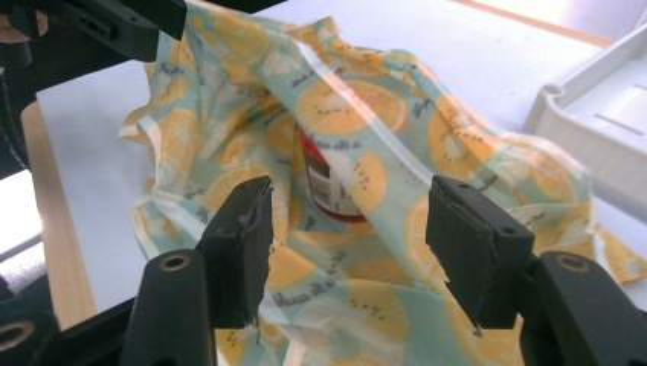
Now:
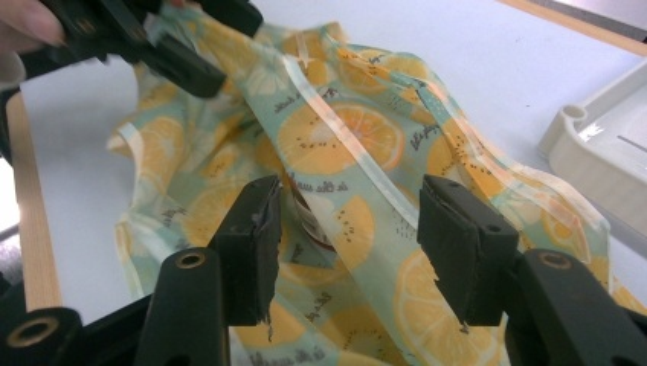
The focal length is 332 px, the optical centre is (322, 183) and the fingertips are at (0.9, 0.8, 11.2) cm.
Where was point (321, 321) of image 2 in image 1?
[338, 275]
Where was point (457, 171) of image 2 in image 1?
[452, 138]
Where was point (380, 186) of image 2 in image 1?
[389, 144]
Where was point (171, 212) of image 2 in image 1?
[191, 194]
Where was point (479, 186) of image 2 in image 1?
[473, 152]
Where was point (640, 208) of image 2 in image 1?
[617, 168]
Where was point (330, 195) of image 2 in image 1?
[346, 152]
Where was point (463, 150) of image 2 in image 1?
[455, 121]
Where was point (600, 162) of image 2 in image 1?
[580, 129]
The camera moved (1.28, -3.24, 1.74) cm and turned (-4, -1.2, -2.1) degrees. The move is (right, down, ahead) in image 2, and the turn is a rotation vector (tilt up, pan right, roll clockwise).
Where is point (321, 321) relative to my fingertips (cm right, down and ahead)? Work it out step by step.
Same point in image 1: (338, 275)
Lens distortion: small
Without the rotation = (338, 275) rotated by (4, 1.2, 2.1) degrees = (342, 251)
Shift in y = 251 − 321 = -70 px
Pixels from centre = 251 − 183 = 68 px
Depth = (focal length × move down − pixels from centre × move ahead) ÷ shift = (332 × (-3.24) − 68 × 1.74) ÷ (-70) = (-1075.68 − 118.32) ÷ (-70) = -1194 ÷ (-70) = 17.1 cm
Right of the camera = (x − centre x) × depth ÷ focal length = (321 − 322) × 17.1 ÷ 332 = -0.1 cm
Down from the camera = (y − centre y) × depth ÷ focal length = (321 − 183) × 17.1 ÷ 332 = 7.1 cm
Offset = (right, down, depth) − fingertips = (-0.1, 7.1, 17.1) − (0.9, 0.8, 11.2) = (-1.0, 6.3, 5.9) cm
Between the fingers? no
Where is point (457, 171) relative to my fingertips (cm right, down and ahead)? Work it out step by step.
Same point in image 1: (452, 138)
Lens distortion: small
Without the rotation = (452, 138) rotated by (4, 1.2, 2.1) degrees = (464, 119)
Shift in y = 119 − 171 = -52 px
Pixels from centre = 119 − 183 = -64 px
Depth = (focal length × move down − pixels from centre × move ahead) ÷ shift = (332 × (-3.24) − (-64) × 1.74) ÷ (-52) = (-1075.68 − (-111.36)) ÷ (-52) = -964.32 ÷ (-52) = 18.5 cm
Right of the camera = (x − centre x) × depth ÷ focal length = (457 − 322) × 18.5 ÷ 332 = 7.5 cm
Down from the camera = (y − centre y) × depth ÷ focal length = (171 − 183) × 18.5 ÷ 332 = -0.7 cm
Offset = (right, down, depth) − fingertips = (7.5, -0.7, 18.5) − (0.9, 0.8, 11.2) = (6.6, -1.5, 7.3) cm
Between the fingers? no
